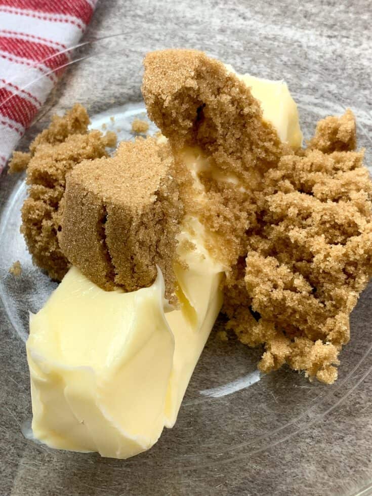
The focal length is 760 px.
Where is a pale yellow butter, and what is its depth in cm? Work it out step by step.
Pixel: (132, 333)
Edge pixels: (56, 446), (290, 96)
Size in pixels = sqrt((290 - 56)^2 + (446 - 96)^2) = 421 px
Real size: about 10.5 cm
Distance from the camera = focal length * real size / size in pixels = 760 * 10.5 / 421 = 19.0 cm
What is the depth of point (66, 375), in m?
0.18
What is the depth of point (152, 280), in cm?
19.3
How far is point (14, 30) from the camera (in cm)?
27.4
